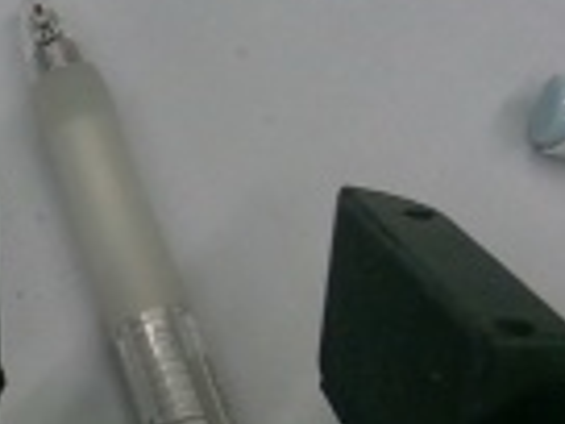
Which is nearer to us in this shot, the surface at (164, 68) or the surface at (483, 367)?
Answer:
The surface at (483, 367)
I need the actual distance from the surface at (483, 367) to the surface at (405, 64), not the on-screen one.
Answer:
Roughly 82 millimeters
Which of the surface at (193, 35) or the surface at (508, 359) is the shorter distance from the camera?
Answer:
The surface at (508, 359)
Could you estimate how far the surface at (43, 309) is from the camera?
Answer:
Roughly 125 millimeters
the camera and the surface at (405, 64) less than 60 millimeters apart? Reply YES or NO.
Answer:
NO
Is the camera more than 200 millimeters away from the surface at (89, 288)? Reply YES or NO.
Answer:
NO
In the actual world, the surface at (43, 309) is how far from the surface at (508, 359)?
Answer:
Roughly 71 millimeters
